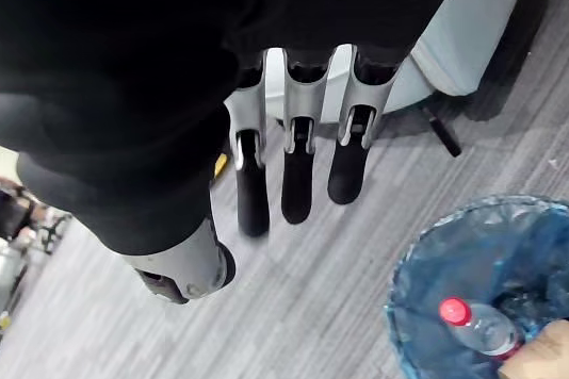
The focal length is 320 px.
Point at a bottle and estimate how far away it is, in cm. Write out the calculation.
Pixel: (475, 325)
Endpoints: (439, 308), (517, 344)
Size in pixels = sqrt((517 - 439)^2 + (344 - 308)^2) = 86 px
Real size: about 10.4 cm
Depth = focal length * real size / size in pixels = 320 * 10.4 / 86 = 38.7 cm
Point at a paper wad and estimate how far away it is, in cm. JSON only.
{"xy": [551, 365], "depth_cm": 33.7}
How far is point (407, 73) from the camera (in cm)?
49.3
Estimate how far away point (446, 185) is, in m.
0.667
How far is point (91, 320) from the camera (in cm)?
165.8
